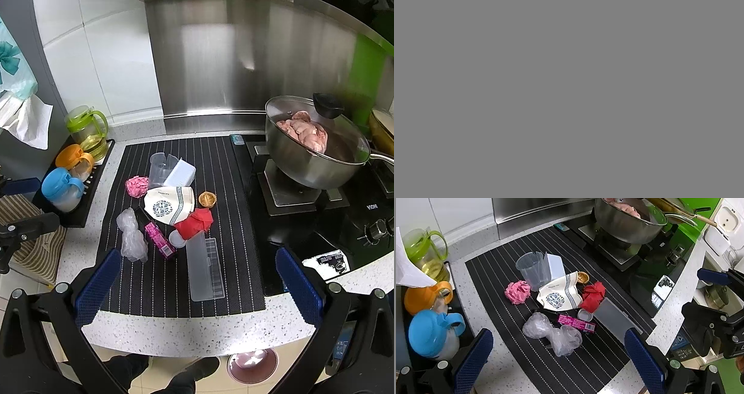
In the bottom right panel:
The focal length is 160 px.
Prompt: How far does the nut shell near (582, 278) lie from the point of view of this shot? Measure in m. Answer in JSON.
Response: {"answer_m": 0.386}

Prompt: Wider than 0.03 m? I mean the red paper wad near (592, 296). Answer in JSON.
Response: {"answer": true}

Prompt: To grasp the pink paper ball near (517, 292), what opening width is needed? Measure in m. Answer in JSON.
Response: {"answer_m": 0.050}

